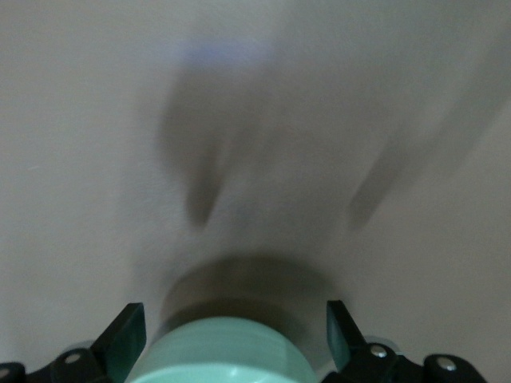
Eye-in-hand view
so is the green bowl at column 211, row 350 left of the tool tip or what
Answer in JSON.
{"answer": true}
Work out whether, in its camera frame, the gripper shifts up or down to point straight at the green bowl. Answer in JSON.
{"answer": "down"}
